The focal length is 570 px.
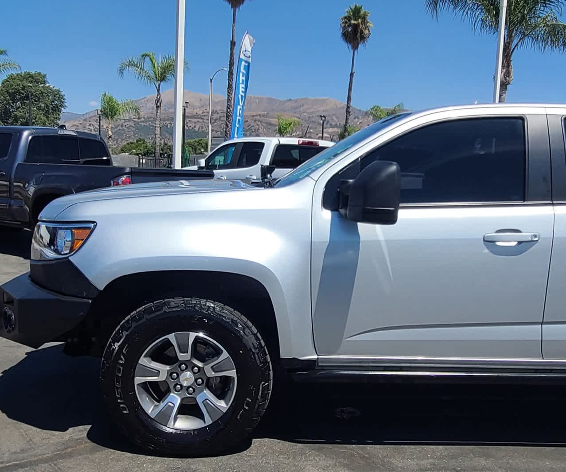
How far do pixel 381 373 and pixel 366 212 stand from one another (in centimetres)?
86

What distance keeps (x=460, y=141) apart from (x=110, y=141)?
167ft

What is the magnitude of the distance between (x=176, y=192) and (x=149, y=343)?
831 millimetres

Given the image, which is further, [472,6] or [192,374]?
[472,6]

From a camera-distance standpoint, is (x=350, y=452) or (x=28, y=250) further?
(x=28, y=250)

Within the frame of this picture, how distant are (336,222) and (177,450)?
57.1 inches

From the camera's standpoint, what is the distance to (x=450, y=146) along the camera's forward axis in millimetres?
3123

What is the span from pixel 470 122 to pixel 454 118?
99 millimetres

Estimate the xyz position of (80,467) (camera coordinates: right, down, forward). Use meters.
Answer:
(-1.04, 1.19, 2.92)

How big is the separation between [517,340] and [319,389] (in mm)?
1537

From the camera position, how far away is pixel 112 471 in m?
2.89

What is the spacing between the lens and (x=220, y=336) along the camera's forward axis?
2.92 metres

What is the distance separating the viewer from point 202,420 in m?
3.02

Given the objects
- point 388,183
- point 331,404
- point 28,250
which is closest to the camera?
point 388,183

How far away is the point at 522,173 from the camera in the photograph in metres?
3.06

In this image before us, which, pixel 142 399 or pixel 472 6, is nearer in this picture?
pixel 142 399

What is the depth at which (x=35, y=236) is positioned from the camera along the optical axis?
3.29m

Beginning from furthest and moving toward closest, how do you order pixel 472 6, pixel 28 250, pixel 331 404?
pixel 472 6
pixel 28 250
pixel 331 404

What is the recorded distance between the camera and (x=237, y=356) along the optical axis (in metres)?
2.93

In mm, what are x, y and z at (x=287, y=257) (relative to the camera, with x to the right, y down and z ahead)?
(26, 109, 2930)

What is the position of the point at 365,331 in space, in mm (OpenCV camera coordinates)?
(438, 506, 2983)

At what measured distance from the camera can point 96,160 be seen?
9701mm

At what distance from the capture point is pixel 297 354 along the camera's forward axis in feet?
9.87
